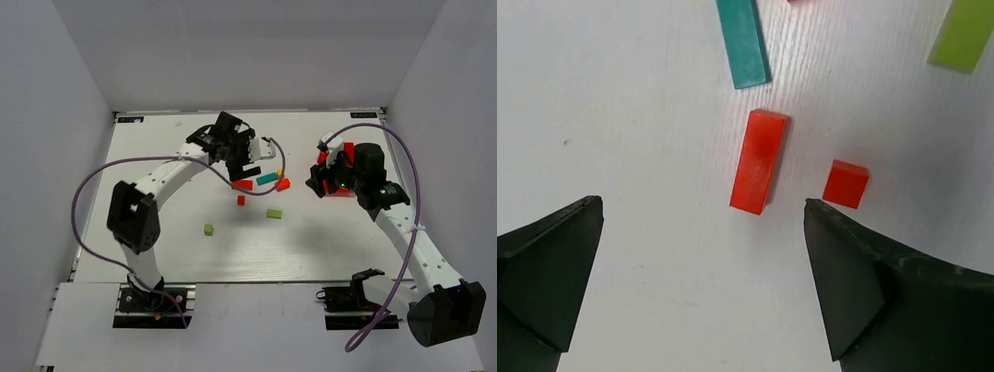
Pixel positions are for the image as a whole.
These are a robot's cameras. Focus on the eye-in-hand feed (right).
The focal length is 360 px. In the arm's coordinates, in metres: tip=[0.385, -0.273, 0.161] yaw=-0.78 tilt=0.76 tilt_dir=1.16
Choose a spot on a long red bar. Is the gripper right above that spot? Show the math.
Long red bar: pixel (758, 160)
Where the gripper would land: (763, 158)
Offset right in the picture ≈ -0.004 m
Offset up in the picture ≈ -0.001 m
Picture right, in the arm's axes = (cos(yaw), sin(yaw)) = (cos(-0.78), sin(-0.78)) = (0.711, -0.703)
Picture up, in the arm's axes = (-sin(yaw), cos(yaw)) = (0.703, 0.711)
Move = offset right × picture right + offset up × picture up = -0.004 × (0.711, -0.703) + (-0.001) × (0.703, 0.711) = (-0.004, 0.002) m
Goal = tip + move = (0.385, -0.273) + (-0.004, 0.002) = (0.381, -0.271) m
Length of the move = √((-0.004)² + 0.002²) = 0.004 m
Lined up (within 0.02 m)? 0.004 < 0.02, so yes
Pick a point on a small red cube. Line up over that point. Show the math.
Small red cube: pixel (846, 183)
Where the gripper would land: (763, 158)
Offset right in the picture ≈ 0.057 m
Offset up in the picture ≈ -0.014 m
Picture right, in the arm's axes = (cos(yaw), sin(yaw)) = (cos(-0.78), sin(-0.78)) = (0.711, -0.703)
Picture up, in the arm's axes = (-sin(yaw), cos(yaw)) = (0.703, 0.711)
Move = offset right × picture right + offset up × picture up = 0.057 × (0.711, -0.703) + (-0.014) × (0.703, 0.711) = (0.031, -0.050) m
Goal = tip + move = (0.385, -0.273) + (0.031, -0.050) = (0.416, -0.323) m
Length of the move = √(0.031² + (-0.050)²) = 0.059 m
Lined up before moving (within 0.02 m)? 0.059 ≥ 0.02, so no
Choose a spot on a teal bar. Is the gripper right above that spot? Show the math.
Teal bar: pixel (741, 31)
Where the gripper would land: (763, 158)
Offset right in the picture ≈ -0.019 m
Offset up in the picture ≈ 0.091 m
Picture right, in the arm's axes = (cos(yaw), sin(yaw)) = (cos(-0.78), sin(-0.78)) = (0.711, -0.703)
Picture up, in the arm's axes = (-sin(yaw), cos(yaw)) = (0.703, 0.711)
Move = offset right × picture right + offset up × picture up = -0.019 × (0.711, -0.703) + 0.091 × (0.703, 0.711) = (0.050, 0.078) m
Goal = tip + move = (0.385, -0.273) + (0.050, 0.078) = (0.435, -0.195) m
Length of the move = √(0.050² + 0.078²) = 0.093 m
Lined up (within 0.02 m)? 0.093 ≥ 0.02, so no
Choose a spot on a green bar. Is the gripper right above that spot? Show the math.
Green bar: pixel (970, 24)
Where the gripper would land: (763, 158)
Offset right in the picture ≈ 0.123 m
Offset up in the picture ≈ 0.088 m
Picture right, in the arm's axes = (cos(yaw), sin(yaw)) = (cos(-0.78), sin(-0.78)) = (0.711, -0.703)
Picture up, in the arm's axes = (-sin(yaw), cos(yaw)) = (0.703, 0.711)
Move = offset right × picture right + offset up × picture up = 0.123 × (0.711, -0.703) + 0.088 × (0.703, 0.711) = (0.149, -0.024) m
Goal = tip + move = (0.385, -0.273) + (0.149, -0.024) = (0.534, -0.297) m
Length of the move = √(0.149² + (-0.024)²) = 0.151 m
Lined up (within 0.02 m)? 0.151 ≥ 0.02, so no
